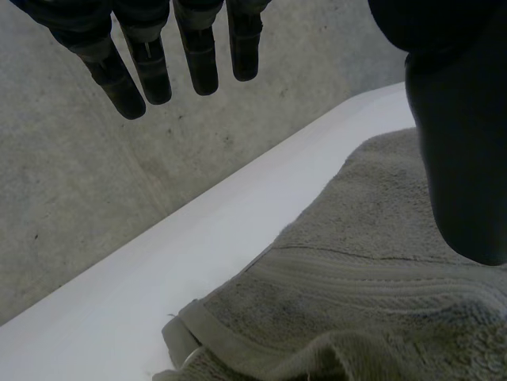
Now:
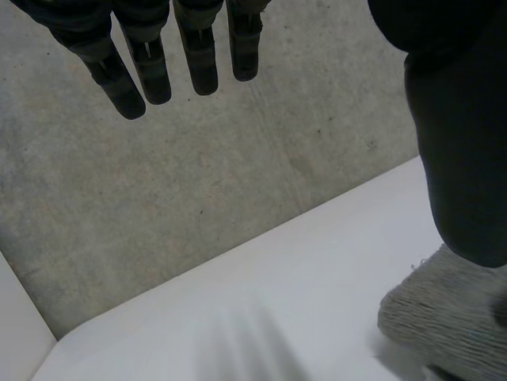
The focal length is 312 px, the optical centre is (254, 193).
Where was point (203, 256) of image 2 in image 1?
[47, 287]
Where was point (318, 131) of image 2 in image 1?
[169, 131]
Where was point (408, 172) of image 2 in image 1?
[262, 164]
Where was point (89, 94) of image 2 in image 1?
out of view
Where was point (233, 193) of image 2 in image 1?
[76, 208]
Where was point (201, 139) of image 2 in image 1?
[23, 150]
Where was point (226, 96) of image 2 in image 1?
[49, 98]
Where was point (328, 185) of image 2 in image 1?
[187, 186]
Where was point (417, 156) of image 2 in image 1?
[273, 148]
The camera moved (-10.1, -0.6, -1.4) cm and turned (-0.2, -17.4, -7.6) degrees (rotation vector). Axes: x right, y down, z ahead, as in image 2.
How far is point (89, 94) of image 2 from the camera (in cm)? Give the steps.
In image 1: out of view, so can't triangulate
Depth by eye ≈ 58.3 cm
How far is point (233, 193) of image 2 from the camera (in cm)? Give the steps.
In image 1: (76, 208)
Lens distortion: small
Without the rotation = (76, 208) rotated by (0.2, 17.4, 7.6) degrees = (185, 190)
Shift in x = 185 - 233 = -48 px
Pixels from centre = 185 - 254 = -69 px
Depth = (focal length × move right - pixels from centre × move ahead) / shift = (312 × (-10.1) - (-69) × (-1.4)) / (-48) = (-3151.2 - 96.6) / (-48) = -3247.8 / (-48) = 67.7 cm
